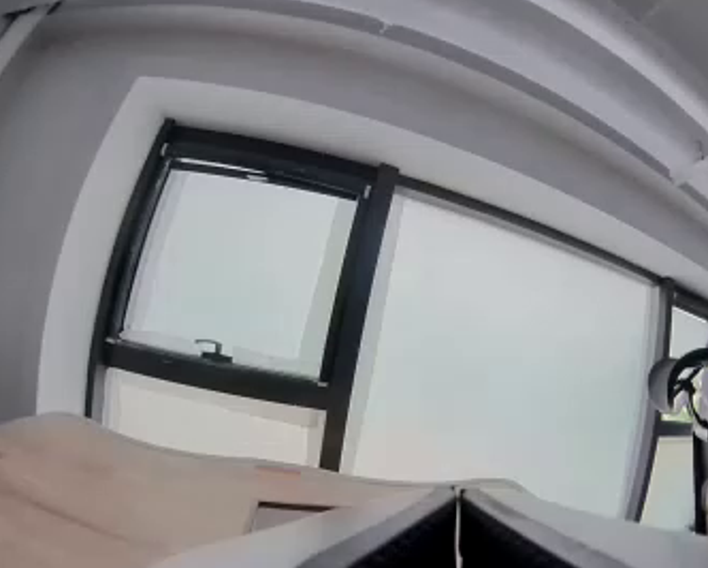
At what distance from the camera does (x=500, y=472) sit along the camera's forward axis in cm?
115.5

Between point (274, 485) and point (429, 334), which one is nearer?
point (274, 485)

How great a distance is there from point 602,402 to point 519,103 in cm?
146.7

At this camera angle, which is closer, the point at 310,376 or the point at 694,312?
the point at 310,376

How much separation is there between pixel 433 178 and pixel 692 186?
1186 millimetres

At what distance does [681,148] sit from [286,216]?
155.7 centimetres

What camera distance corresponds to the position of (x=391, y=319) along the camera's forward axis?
1.266 meters

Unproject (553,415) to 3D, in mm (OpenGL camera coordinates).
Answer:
(904, -609, -1212)

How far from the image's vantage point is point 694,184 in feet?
2.882

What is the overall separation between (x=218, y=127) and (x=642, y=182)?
1842 millimetres

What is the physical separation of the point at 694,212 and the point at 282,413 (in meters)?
2.145

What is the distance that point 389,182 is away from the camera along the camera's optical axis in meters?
1.260

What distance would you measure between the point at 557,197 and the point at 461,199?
1.314 ft

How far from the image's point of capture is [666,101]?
2.403ft

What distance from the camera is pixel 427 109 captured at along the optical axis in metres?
1.045

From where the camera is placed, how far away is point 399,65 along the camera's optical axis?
3.475 ft

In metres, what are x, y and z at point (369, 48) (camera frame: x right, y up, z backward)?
(0.011, 0.812, -1.025)

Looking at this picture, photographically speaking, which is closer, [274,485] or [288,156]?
[274,485]

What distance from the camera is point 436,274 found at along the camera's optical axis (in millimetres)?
1310

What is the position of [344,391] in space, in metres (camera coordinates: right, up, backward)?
(-0.044, -0.372, -1.105)

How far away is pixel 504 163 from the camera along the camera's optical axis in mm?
1029
